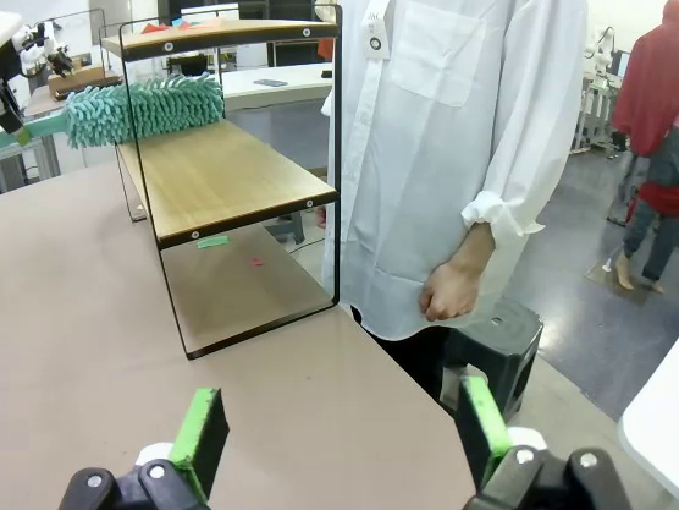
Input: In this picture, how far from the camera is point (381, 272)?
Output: 69.7 cm
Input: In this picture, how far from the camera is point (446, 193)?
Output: 59.9 cm
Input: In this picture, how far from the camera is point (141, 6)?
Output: 508.5 cm
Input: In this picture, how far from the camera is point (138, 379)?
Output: 44.9 cm
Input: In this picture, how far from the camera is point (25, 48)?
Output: 44.3 cm
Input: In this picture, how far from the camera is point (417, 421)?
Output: 41.9 cm
